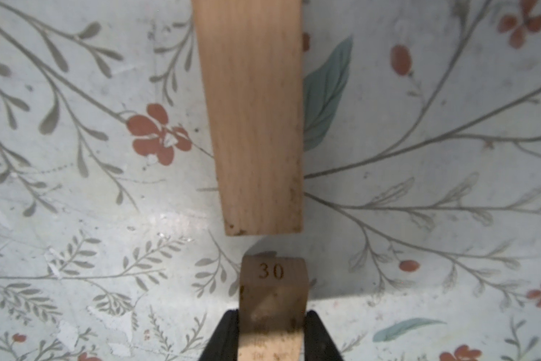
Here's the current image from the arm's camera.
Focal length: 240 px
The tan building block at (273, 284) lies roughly 2.3cm from the fingertips.
